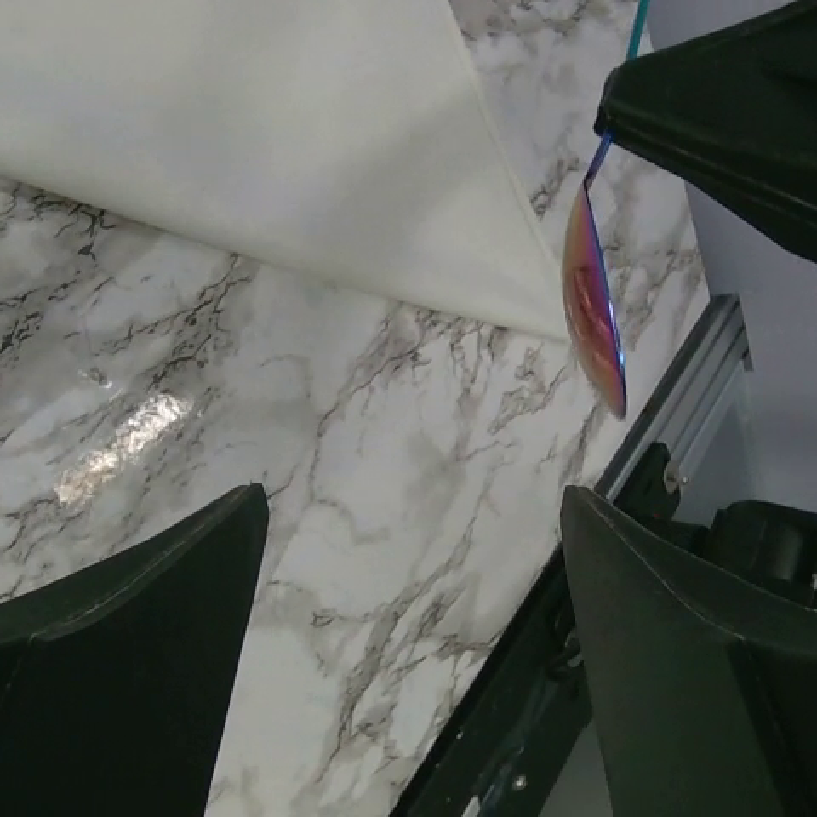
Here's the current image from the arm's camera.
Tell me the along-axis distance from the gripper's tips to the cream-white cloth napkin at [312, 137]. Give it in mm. 200
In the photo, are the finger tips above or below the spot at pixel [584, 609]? above
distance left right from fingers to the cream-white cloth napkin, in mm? left by 50
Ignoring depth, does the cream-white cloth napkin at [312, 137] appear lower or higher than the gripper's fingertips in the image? higher
